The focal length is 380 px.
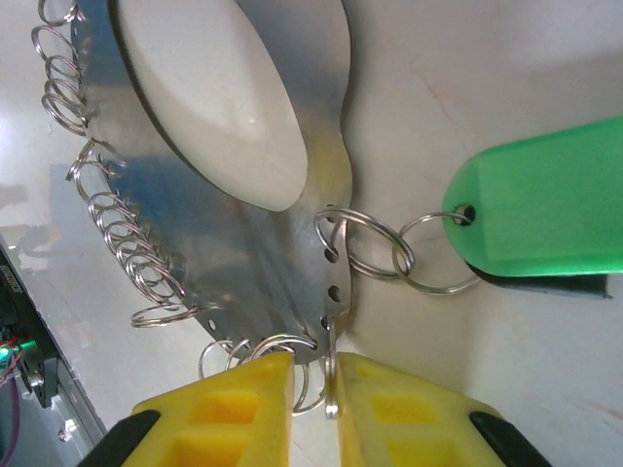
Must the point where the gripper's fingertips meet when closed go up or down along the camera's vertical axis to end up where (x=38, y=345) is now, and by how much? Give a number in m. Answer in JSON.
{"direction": "down", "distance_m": 0.057}

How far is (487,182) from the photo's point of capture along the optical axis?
6.4cm

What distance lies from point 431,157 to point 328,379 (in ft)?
0.186

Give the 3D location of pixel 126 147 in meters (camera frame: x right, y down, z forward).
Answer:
(-0.074, -0.035, 0.153)

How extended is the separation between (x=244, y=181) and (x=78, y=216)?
147 millimetres

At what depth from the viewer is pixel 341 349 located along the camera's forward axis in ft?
0.325

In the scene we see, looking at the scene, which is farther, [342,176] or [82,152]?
[82,152]

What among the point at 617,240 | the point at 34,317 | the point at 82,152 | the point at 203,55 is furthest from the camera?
the point at 34,317

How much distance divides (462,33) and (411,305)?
0.054 meters

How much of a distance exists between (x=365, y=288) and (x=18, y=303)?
35.7cm

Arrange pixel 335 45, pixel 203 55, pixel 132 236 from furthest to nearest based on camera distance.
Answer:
1. pixel 132 236
2. pixel 203 55
3. pixel 335 45

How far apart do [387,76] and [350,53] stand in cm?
1.1

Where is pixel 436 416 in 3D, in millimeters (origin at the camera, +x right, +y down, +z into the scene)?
(22, 31, 65)

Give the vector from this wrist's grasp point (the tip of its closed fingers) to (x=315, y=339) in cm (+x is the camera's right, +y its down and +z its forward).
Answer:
(0.0, -0.6, 0.6)

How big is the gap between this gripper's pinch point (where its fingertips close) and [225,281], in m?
0.043

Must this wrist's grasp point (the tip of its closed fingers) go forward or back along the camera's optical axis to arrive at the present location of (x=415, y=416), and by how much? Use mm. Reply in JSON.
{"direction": "back", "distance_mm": 22}

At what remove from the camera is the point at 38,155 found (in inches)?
9.41

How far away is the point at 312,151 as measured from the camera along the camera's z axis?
0.092 meters

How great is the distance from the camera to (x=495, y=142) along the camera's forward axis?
0.218 ft

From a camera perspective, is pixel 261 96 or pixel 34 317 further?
pixel 34 317

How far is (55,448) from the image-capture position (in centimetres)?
34.6

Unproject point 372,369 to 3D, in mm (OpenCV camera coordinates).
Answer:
(13, 29, 81)

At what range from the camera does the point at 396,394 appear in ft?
0.232

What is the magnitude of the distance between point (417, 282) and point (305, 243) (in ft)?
0.094

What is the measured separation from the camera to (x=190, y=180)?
12.6 cm

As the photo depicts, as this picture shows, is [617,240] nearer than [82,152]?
Yes

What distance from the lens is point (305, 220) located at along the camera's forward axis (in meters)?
0.094
